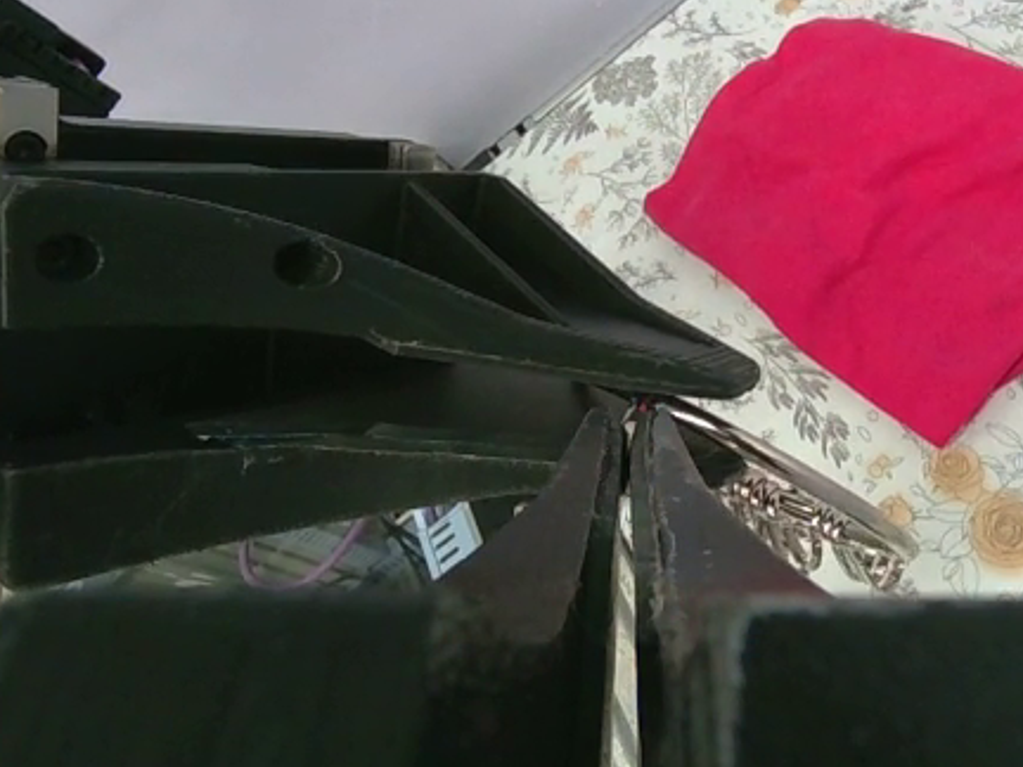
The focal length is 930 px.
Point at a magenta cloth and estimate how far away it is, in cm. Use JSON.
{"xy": [936, 214], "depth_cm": 54.6}
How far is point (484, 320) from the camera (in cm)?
15.4
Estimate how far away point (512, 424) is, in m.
0.17
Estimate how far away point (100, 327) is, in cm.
14.3
